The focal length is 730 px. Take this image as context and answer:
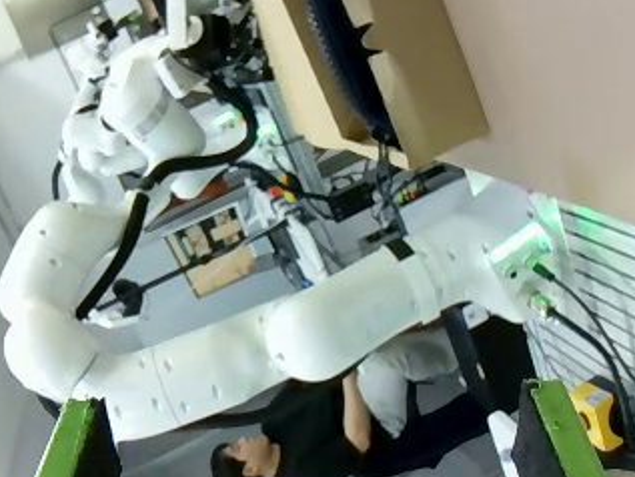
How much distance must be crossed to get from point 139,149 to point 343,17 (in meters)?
0.510

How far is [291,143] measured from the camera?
2.427 metres

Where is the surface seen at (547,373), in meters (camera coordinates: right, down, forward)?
(0.392, 0.229, 1.188)

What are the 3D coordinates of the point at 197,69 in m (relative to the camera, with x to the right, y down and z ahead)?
(-0.172, -0.244, 1.024)

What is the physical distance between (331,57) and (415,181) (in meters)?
2.052

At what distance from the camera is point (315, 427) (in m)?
3.008

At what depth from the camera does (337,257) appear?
9.082 ft

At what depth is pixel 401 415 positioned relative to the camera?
2928mm

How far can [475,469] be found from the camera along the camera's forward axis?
3.722 m

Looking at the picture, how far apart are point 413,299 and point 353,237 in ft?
6.173

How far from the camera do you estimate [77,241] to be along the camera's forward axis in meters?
0.971

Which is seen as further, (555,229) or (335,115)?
(555,229)

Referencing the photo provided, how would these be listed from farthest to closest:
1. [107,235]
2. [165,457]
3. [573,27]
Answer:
[165,457] → [107,235] → [573,27]

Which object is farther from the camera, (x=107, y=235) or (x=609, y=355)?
(x=107, y=235)

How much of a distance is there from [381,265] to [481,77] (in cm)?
36.6

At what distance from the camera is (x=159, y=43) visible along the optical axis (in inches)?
40.35

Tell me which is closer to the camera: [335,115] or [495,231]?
[335,115]

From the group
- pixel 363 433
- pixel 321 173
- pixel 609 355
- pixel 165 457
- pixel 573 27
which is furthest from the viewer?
pixel 165 457

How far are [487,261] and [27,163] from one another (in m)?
5.428

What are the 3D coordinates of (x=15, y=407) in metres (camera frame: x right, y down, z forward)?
(-1.750, 0.997, 3.932)

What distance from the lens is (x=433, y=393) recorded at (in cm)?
307.9

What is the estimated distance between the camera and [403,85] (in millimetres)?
608

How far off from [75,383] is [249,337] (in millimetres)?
242
